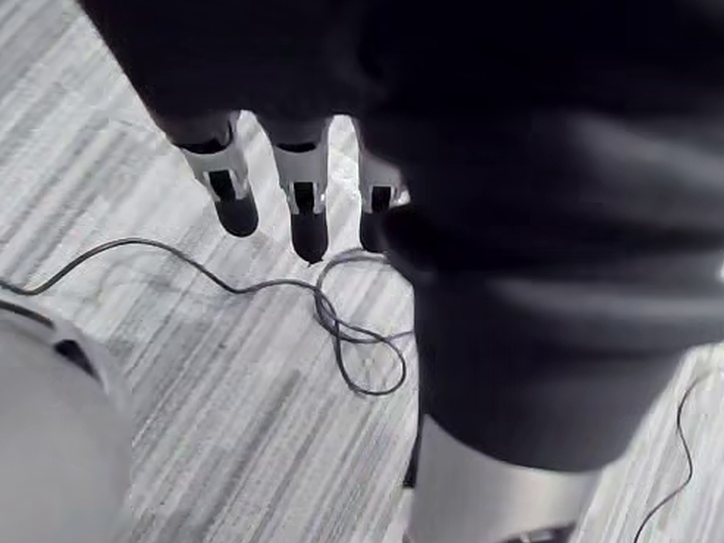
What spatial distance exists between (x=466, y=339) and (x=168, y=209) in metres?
0.571

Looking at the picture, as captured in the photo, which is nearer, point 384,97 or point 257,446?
point 384,97

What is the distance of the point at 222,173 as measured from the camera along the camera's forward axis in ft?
0.542

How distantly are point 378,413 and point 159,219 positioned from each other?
1.385ft

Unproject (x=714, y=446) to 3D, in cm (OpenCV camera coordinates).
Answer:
(91.1, 45.5, 112.8)

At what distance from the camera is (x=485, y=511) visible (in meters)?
0.069

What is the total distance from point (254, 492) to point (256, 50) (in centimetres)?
64.4

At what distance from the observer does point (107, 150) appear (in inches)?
20.86

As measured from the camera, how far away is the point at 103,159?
52.7cm

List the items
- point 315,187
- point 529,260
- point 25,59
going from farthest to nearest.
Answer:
point 25,59 > point 315,187 > point 529,260

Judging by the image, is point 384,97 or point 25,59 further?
point 25,59

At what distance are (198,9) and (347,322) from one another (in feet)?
2.018

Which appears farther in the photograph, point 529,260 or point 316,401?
point 316,401

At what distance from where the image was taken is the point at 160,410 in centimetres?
55.0

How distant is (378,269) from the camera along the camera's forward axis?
27.41 inches

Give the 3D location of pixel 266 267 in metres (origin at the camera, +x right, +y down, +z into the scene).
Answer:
(-0.133, -0.003, 0.621)

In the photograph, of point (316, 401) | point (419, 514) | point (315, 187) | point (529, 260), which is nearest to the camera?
point (529, 260)

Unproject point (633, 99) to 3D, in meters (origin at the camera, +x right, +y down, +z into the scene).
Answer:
(0.028, -0.018, 0.048)

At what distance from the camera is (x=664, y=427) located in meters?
1.018

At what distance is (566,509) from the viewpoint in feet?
0.225

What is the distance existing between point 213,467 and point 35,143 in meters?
0.439

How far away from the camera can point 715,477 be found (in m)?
1.130

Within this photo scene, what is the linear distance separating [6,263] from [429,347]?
57.2 centimetres
